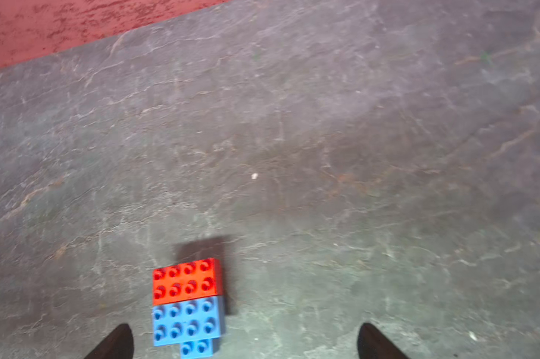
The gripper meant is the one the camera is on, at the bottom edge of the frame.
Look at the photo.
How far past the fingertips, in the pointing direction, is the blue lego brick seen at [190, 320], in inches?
Something like 3.6 in.

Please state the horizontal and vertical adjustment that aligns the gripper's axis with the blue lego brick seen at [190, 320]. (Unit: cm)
The gripper should go 5.0 cm left and 10.4 cm down.

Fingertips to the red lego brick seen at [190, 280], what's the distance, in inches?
Approximately 5.9 in.

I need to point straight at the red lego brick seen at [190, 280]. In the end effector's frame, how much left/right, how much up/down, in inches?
The sideways and vertical offset from the gripper's axis to the red lego brick seen at [190, 280] is 2.1 in left and 3.2 in down.

